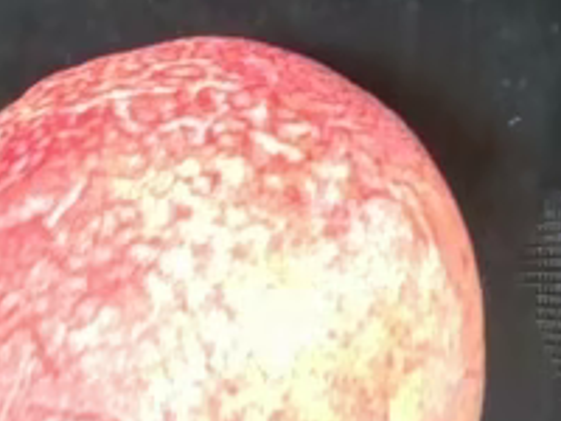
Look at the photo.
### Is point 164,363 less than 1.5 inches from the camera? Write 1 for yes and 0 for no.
0

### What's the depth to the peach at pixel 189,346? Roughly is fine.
about 3 inches

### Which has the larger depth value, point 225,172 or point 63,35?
point 63,35

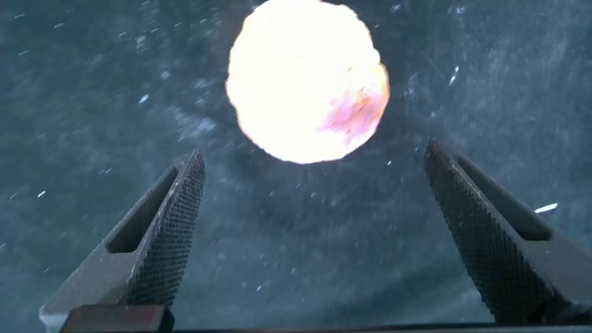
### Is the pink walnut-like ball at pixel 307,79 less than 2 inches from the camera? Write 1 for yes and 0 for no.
0

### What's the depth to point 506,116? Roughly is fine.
about 8 inches

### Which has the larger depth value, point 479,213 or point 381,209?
point 381,209

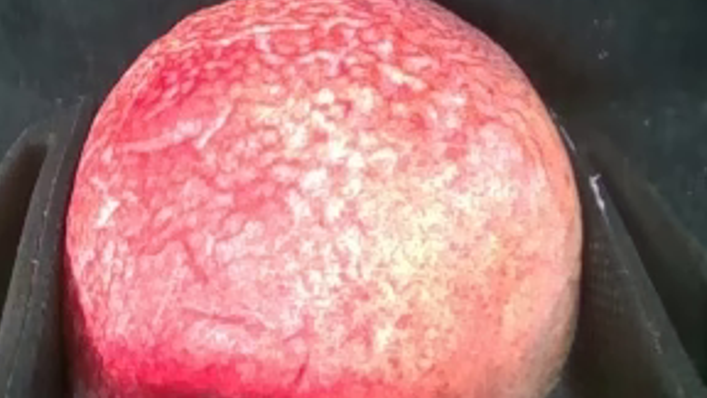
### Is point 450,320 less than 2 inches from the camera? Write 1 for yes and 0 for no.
0

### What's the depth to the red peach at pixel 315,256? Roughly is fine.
about 3 inches

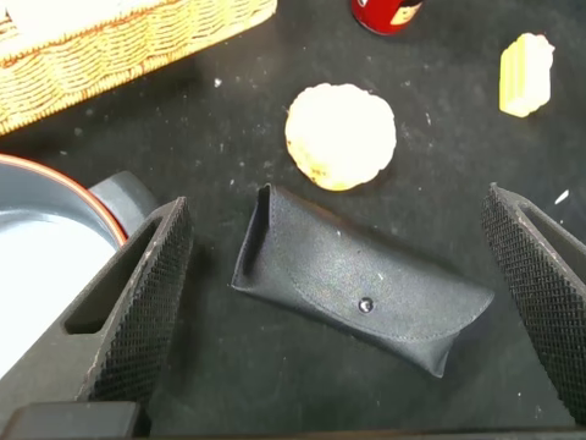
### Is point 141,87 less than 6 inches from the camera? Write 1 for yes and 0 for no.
0

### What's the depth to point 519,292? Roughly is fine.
about 4 inches

